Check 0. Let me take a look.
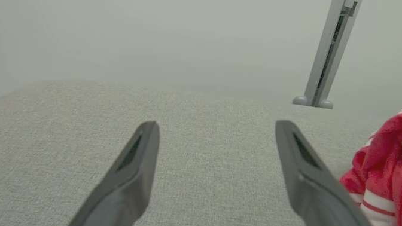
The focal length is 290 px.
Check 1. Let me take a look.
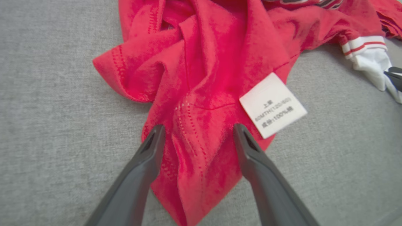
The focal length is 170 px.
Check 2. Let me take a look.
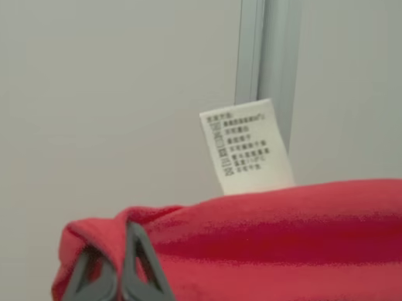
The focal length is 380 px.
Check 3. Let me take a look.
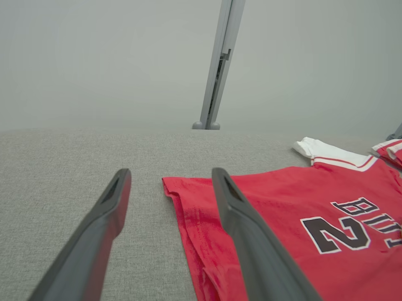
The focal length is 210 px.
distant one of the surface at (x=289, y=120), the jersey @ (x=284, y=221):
The surface at (x=289, y=120)
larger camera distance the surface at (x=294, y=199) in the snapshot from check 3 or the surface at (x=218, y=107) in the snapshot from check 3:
The surface at (x=218, y=107) in the snapshot from check 3
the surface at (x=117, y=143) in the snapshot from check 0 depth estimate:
33 centimetres
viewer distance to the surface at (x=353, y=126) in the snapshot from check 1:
16 centimetres
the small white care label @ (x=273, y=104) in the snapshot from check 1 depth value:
9 centimetres
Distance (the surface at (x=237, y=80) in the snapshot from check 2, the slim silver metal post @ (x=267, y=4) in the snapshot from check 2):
9 centimetres
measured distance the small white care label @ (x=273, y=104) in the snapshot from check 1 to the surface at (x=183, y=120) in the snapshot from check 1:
5 centimetres
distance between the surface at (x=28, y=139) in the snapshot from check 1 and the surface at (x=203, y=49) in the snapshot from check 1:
11 centimetres
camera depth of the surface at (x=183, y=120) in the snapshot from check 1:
9 centimetres
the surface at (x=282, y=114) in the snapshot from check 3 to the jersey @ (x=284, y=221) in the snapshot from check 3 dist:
72 centimetres
